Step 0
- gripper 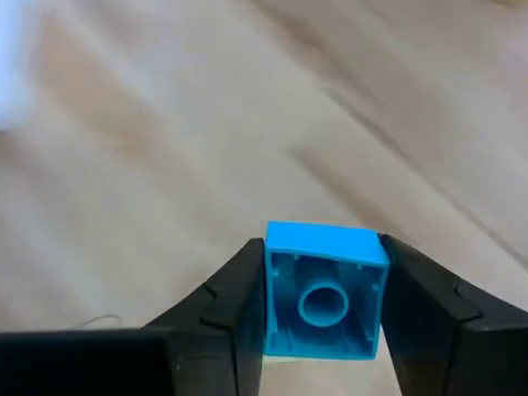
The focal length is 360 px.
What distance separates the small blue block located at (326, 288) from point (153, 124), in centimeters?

18.8

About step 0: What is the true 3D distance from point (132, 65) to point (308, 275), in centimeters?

21.5

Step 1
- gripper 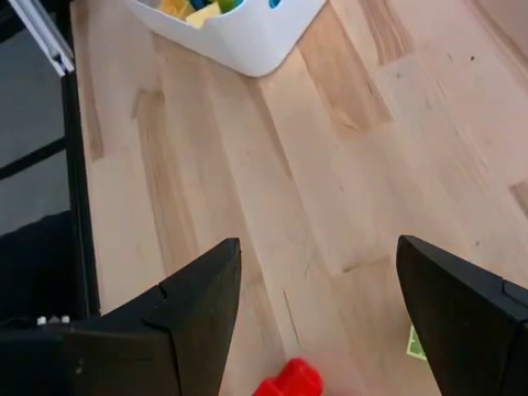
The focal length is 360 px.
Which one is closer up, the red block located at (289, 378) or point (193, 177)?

red block located at (289, 378)

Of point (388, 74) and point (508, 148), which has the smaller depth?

point (508, 148)

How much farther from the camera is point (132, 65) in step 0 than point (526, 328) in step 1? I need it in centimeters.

19.2

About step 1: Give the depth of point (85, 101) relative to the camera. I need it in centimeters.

38.9

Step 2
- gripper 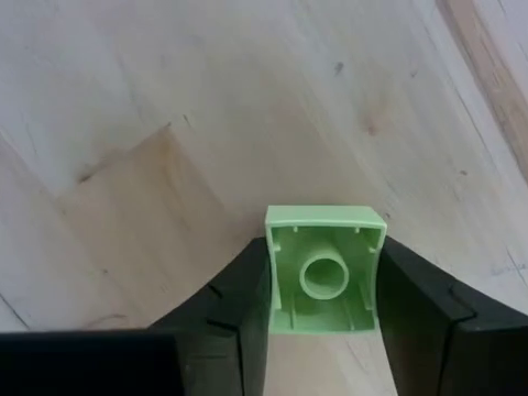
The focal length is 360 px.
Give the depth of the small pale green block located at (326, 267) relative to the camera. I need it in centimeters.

10.0

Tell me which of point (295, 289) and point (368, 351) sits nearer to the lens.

point (295, 289)

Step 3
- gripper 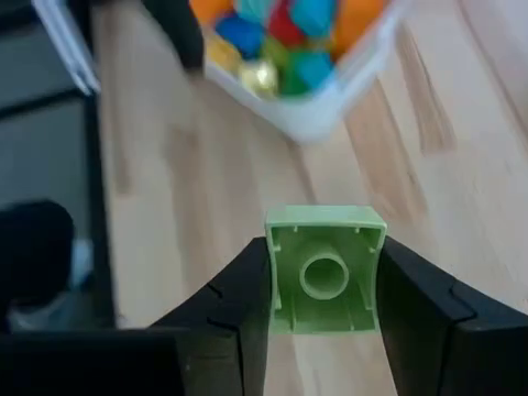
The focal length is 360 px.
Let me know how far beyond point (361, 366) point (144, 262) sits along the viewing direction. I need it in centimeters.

6.0

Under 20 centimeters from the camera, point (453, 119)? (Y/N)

N

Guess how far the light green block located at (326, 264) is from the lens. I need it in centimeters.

9.8

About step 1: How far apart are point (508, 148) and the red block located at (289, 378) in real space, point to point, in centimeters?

20.6

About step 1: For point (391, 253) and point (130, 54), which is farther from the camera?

point (130, 54)

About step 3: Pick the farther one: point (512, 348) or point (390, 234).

point (390, 234)

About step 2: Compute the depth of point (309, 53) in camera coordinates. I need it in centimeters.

10.6

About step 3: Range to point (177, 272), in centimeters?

31.2

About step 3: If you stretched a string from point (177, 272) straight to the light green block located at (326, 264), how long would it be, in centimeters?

23.7

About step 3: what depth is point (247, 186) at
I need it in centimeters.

32.1

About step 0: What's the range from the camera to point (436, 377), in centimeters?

6.8

